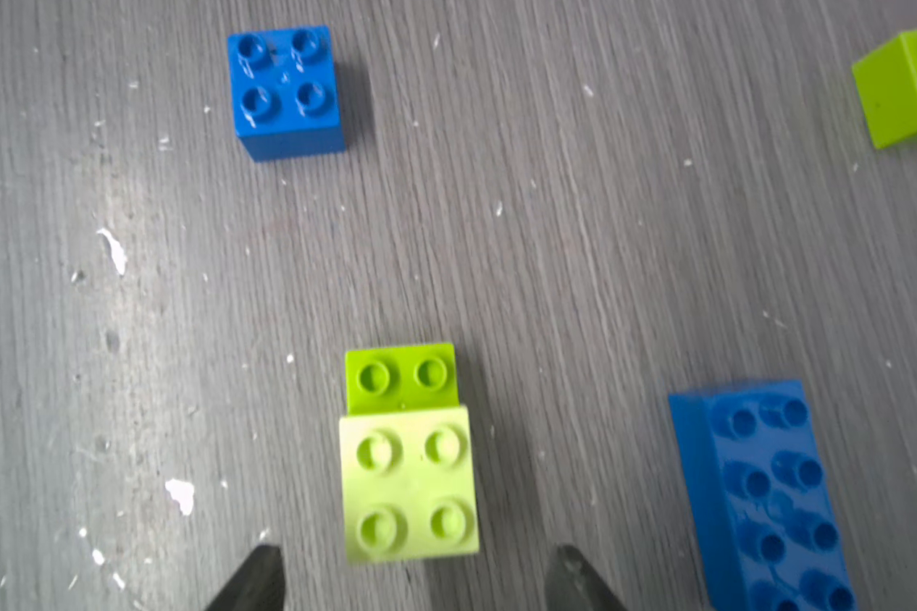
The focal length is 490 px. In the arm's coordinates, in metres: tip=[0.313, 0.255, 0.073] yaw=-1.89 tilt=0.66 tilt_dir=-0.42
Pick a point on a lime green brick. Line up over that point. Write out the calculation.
Lime green brick: at (400, 377)
Where the gripper would land: (426, 537)
Offset right in the picture ≈ -0.007 m
Offset up in the picture ≈ 0.036 m
Picture right, in the arm's axes = (cos(yaw), sin(yaw)) = (cos(-1.89), sin(-1.89)) = (-0.314, -0.949)
Picture up, in the arm's axes = (-sin(yaw), cos(yaw)) = (0.949, -0.314)
Move = offset right * picture right + offset up * picture up = -0.007 * (-0.314, -0.949) + 0.036 * (0.949, -0.314) = (0.036, -0.005) m
New position = tip + move = (0.313, 0.255) + (0.036, -0.005) = (0.349, 0.250) m
Length of the move = sqrt(0.036^2 + (-0.005)^2) = 0.036 m
Lined up to begin with (within 0.02 m)? 0.036 >= 0.02, so no
